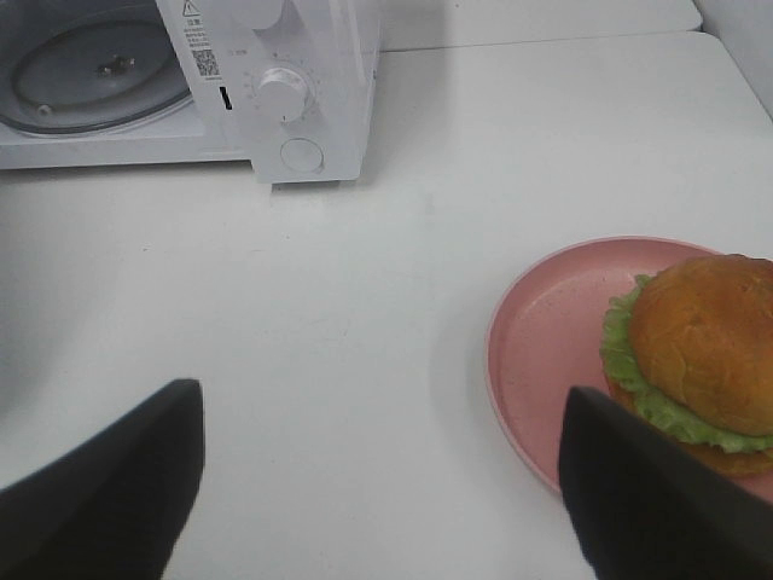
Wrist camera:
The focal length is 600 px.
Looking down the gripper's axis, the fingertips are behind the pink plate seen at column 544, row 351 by 10 in.
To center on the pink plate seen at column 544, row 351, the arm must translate right.
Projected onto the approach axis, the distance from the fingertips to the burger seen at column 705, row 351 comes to 6 in.
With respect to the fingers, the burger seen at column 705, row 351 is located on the right.
